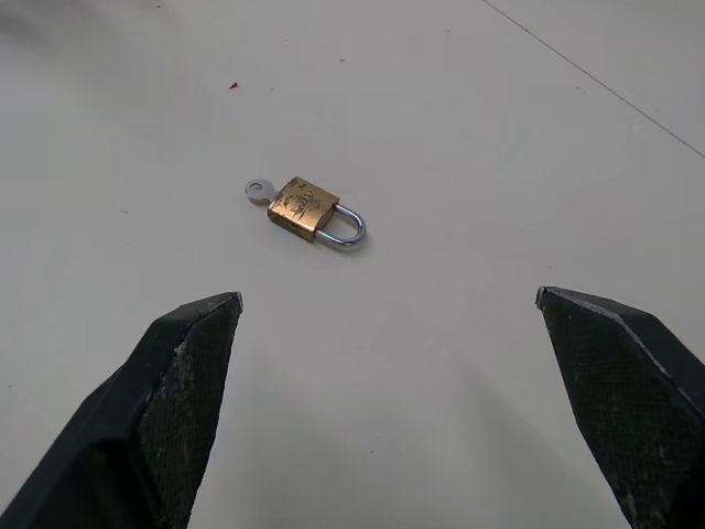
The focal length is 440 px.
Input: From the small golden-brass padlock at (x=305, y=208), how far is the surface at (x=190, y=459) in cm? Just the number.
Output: 13.2
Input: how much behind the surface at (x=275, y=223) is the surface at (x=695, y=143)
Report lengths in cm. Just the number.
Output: 9.6
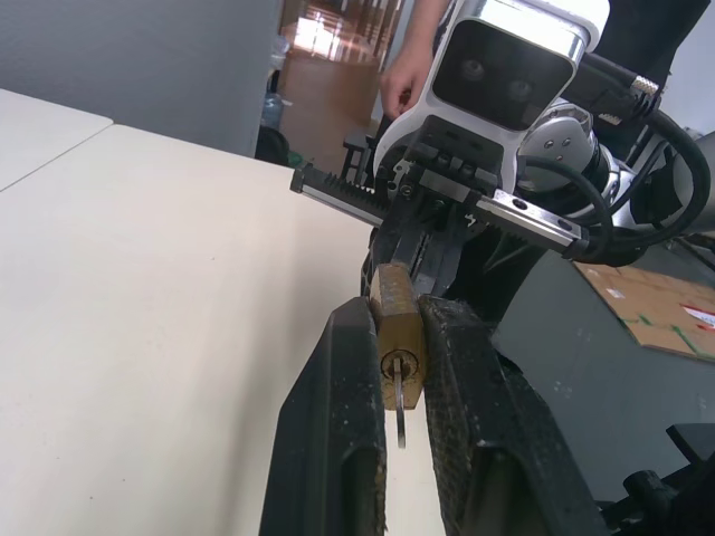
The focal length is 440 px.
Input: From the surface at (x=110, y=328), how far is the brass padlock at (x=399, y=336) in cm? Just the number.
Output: 26.0
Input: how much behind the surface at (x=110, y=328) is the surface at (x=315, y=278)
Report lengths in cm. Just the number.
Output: 11.4
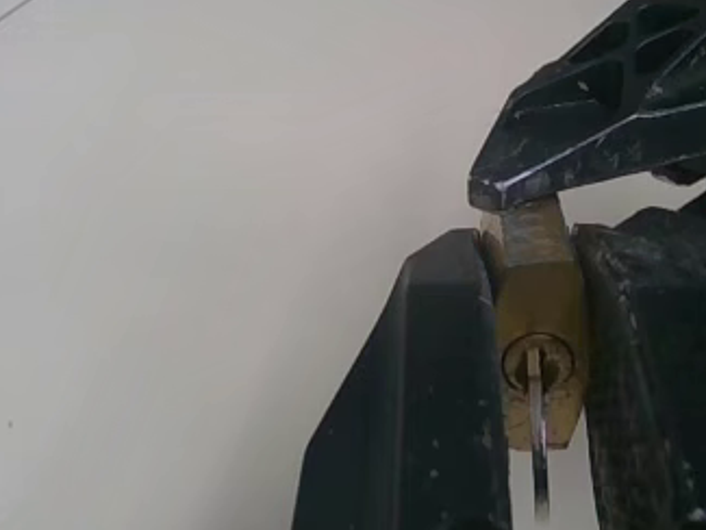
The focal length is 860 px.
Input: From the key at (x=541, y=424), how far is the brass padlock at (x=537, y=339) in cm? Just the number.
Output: 1.0
